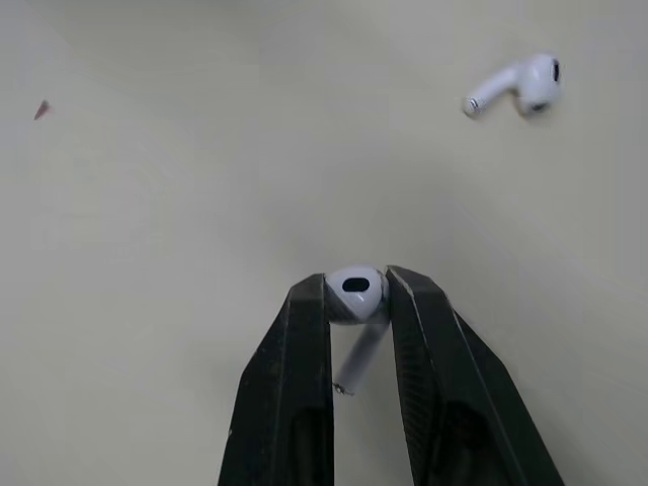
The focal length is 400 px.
depth to the surface at (52, 116) ... 153 millimeters
distance camera to the surface at (369, 343) ... 104 millimeters
range to the surface at (433, 450) ... 65 millimeters
camera range to the surface at (354, 300) ... 90 millimeters
the surface at (319, 308) depth (from camera) ... 77 millimeters
